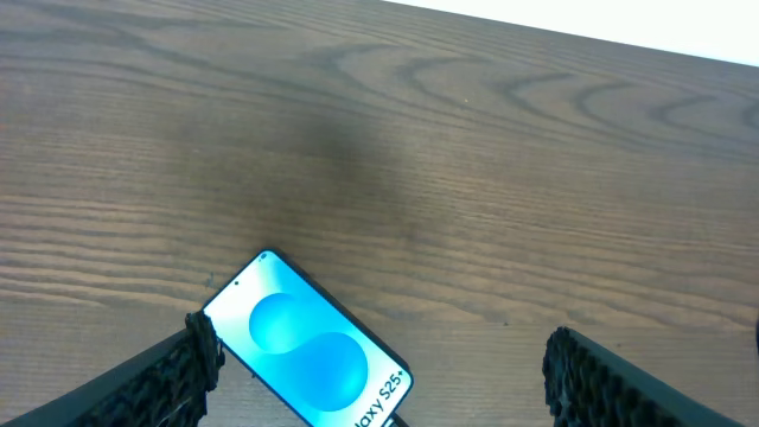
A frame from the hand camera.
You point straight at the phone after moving 0.044 metres left and 0.153 metres down.
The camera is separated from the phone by 0.286 metres.
